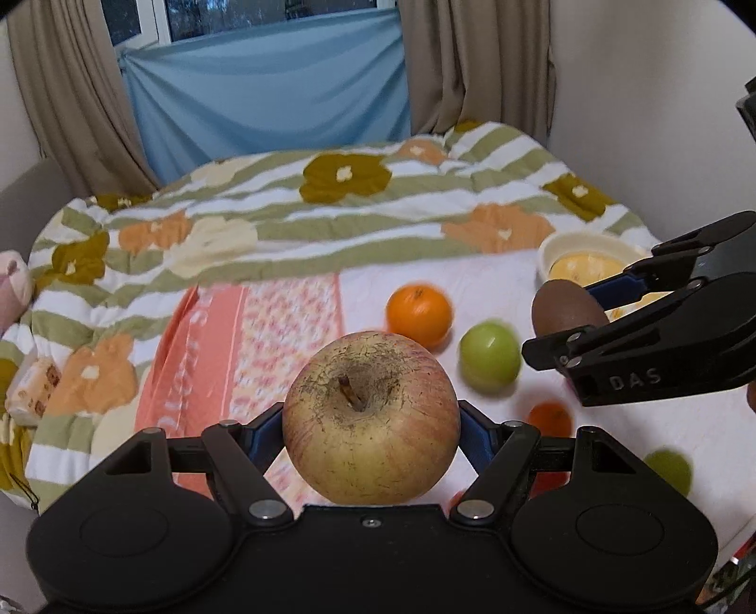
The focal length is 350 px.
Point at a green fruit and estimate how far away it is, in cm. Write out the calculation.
Location: (489, 354)
Edge pixels: (490, 319), (490, 395)
Size in pixels = 395 − 319 = 76 px
Physical size ≈ 6.0 cm
Depth = focal length × physical size / size in pixels = 350 × 6.0 / 76 = 27.6 cm
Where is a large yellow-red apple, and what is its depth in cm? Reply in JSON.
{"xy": [371, 418], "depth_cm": 11.3}
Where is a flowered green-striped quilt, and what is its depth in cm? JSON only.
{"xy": [293, 222], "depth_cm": 79.3}
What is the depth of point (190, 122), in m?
1.140
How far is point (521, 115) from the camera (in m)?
1.220
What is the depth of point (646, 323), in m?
0.101
